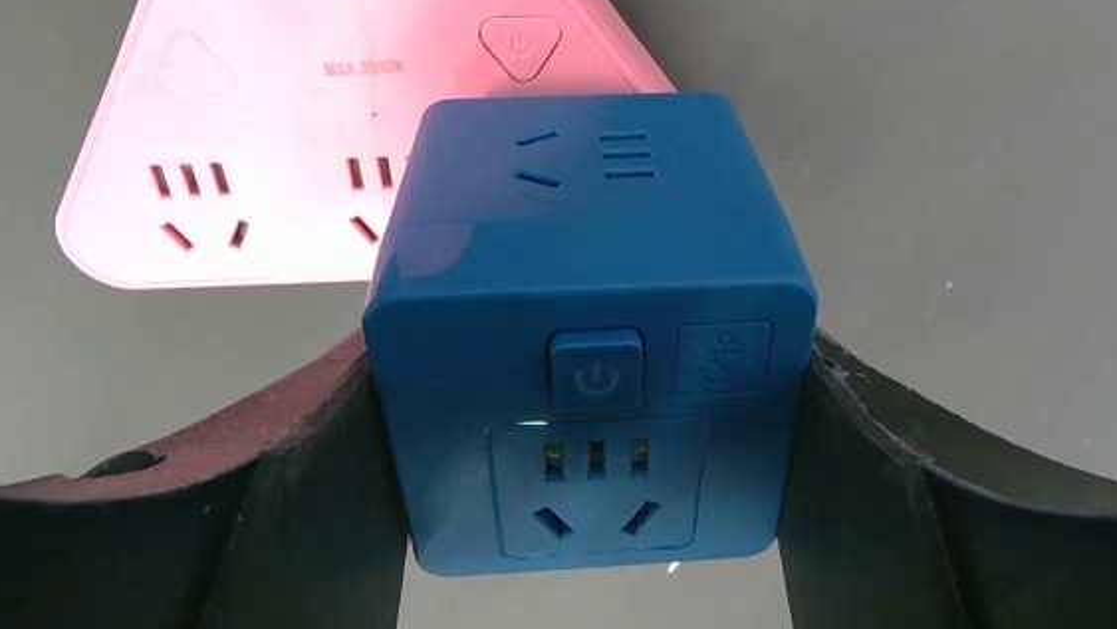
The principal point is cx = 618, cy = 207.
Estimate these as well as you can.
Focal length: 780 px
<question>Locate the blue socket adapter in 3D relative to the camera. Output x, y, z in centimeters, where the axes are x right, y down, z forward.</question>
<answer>(-0.4, 1.4, 10.0)</answer>
